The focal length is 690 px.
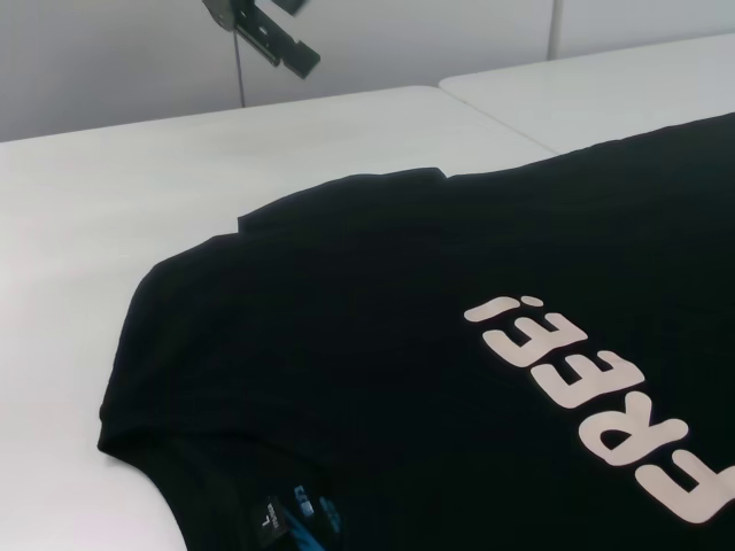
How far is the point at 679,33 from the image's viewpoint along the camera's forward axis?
0.98m

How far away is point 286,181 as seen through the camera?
0.61 meters

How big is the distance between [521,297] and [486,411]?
0.359 feet

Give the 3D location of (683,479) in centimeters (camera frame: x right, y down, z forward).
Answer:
(13.9, 9.1, 31.5)

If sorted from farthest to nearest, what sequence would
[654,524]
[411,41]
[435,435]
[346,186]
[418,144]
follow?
1. [411,41]
2. [418,144]
3. [346,186]
4. [435,435]
5. [654,524]

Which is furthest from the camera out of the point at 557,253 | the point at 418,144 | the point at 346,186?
the point at 418,144

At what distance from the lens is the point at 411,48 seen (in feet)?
2.90

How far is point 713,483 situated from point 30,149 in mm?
656

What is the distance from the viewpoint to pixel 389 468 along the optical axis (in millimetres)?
324

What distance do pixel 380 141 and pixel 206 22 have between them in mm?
292

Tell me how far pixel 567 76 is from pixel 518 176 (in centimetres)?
32.9

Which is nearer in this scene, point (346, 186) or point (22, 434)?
point (22, 434)

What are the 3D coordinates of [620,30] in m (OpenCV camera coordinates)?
(0.334, -0.336, 0.953)

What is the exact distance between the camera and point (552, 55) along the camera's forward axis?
94.1cm

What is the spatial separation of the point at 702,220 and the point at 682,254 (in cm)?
5.8

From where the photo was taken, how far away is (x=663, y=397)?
0.36 metres

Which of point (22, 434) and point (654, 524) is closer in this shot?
point (654, 524)

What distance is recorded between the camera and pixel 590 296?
443 millimetres

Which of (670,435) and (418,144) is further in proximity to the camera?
(418,144)

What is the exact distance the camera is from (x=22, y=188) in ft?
2.01

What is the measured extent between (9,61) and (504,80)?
22.22 inches

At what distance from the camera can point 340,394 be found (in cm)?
36.9

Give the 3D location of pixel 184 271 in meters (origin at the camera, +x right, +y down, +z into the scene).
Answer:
(-0.128, -0.004, 0.469)
